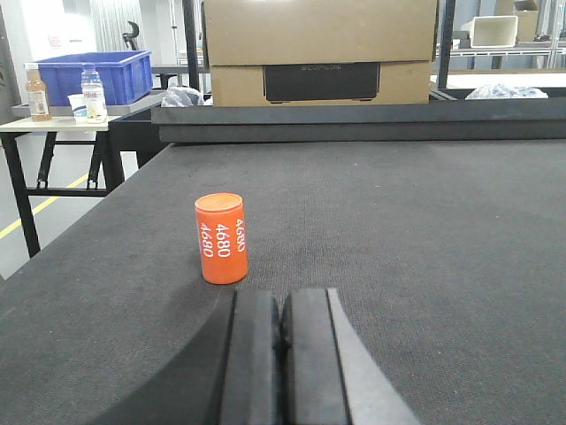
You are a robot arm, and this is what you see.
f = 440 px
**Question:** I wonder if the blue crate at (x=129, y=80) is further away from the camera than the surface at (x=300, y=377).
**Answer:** Yes.

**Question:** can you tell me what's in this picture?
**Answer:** an orange cylinder with white numbers stands on a dark grey table in front of a gripper, with a cardboard box, a blue bin and some bottles in the background.

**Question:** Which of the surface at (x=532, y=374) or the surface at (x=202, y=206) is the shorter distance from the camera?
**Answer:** The surface at (x=532, y=374).

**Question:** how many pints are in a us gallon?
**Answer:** eight pints

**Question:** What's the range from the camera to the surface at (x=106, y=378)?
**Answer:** 314 mm.

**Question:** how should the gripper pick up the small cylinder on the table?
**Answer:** come in with the jaws open on either side of it and squeeze gently so it doesn't tip or roll.

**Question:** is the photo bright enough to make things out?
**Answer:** yes, it's evenly lit and bright enough to see things clearly.

